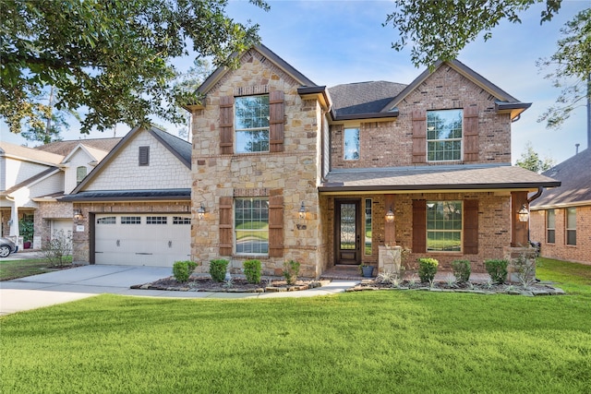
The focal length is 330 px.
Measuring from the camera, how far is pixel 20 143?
30234mm

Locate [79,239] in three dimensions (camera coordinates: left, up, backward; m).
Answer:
(8.41, -1.66, -12.70)

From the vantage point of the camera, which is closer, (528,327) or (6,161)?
(528,327)

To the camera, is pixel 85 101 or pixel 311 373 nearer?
pixel 311 373

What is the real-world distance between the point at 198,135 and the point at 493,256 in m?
10.2

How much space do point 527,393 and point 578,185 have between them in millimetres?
16256

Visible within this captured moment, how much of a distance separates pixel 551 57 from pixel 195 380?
1511cm

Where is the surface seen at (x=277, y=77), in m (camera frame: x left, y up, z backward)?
(0.54, 3.63, -9.84)

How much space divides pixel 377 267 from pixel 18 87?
1053 cm

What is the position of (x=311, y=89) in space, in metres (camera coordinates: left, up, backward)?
(-0.46, 3.06, -9.29)

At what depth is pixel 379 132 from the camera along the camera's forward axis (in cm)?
1162

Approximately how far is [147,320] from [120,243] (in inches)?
320

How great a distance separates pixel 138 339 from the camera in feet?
15.6

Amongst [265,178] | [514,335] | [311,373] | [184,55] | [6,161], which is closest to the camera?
[311,373]

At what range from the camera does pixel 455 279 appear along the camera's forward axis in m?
8.69

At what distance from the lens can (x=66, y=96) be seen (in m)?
6.90

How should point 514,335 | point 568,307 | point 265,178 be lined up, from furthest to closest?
point 265,178 → point 568,307 → point 514,335

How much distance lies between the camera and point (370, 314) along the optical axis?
5.87 metres

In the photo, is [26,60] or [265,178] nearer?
[26,60]

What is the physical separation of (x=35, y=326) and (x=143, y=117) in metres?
4.71

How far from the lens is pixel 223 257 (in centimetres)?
1000

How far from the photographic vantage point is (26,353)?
14.1ft

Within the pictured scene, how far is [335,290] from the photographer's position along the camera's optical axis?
320 inches
